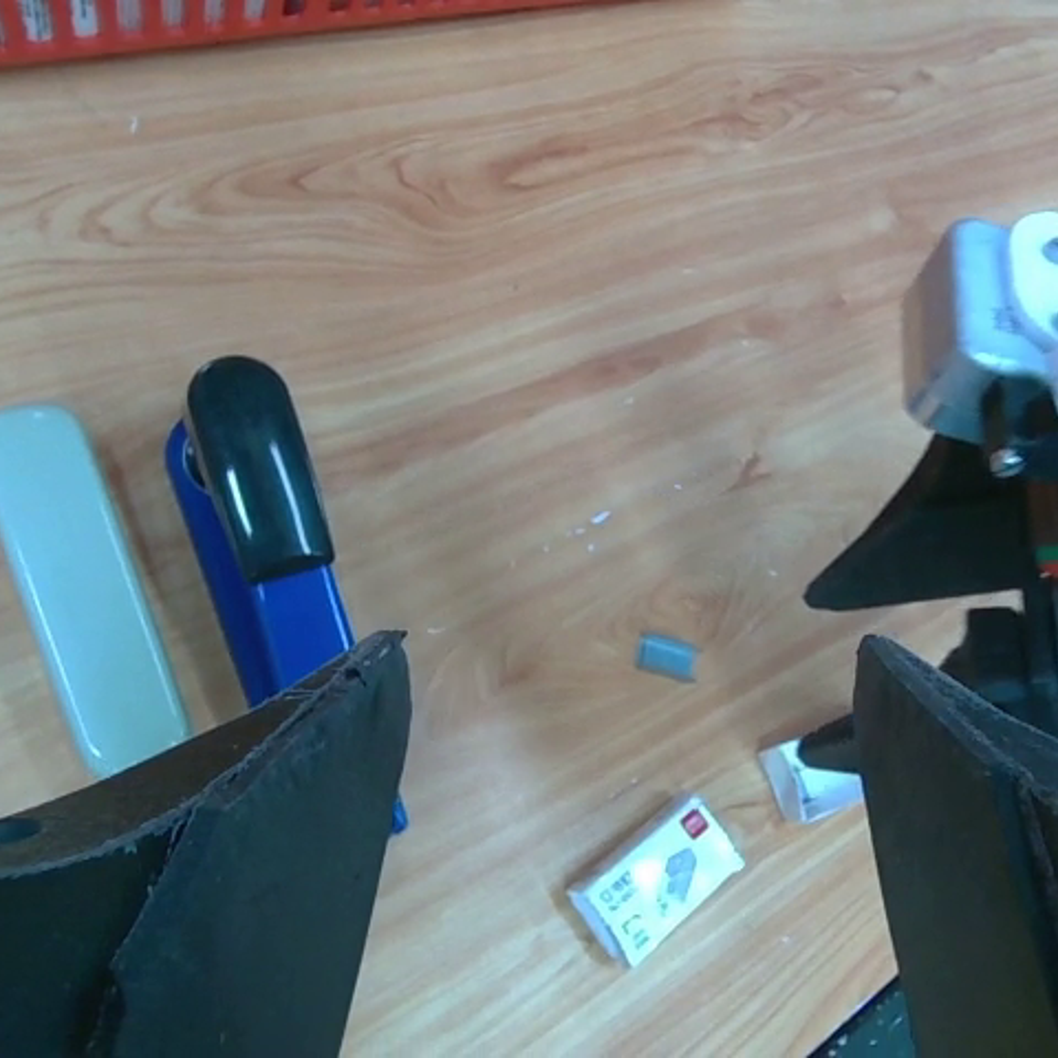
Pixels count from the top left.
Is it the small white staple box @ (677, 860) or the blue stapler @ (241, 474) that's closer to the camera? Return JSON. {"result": "blue stapler"}
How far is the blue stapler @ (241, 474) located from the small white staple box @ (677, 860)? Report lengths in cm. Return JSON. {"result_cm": 18.8}
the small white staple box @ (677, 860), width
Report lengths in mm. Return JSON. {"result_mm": 32}
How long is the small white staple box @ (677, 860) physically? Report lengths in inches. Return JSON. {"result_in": 2.2}
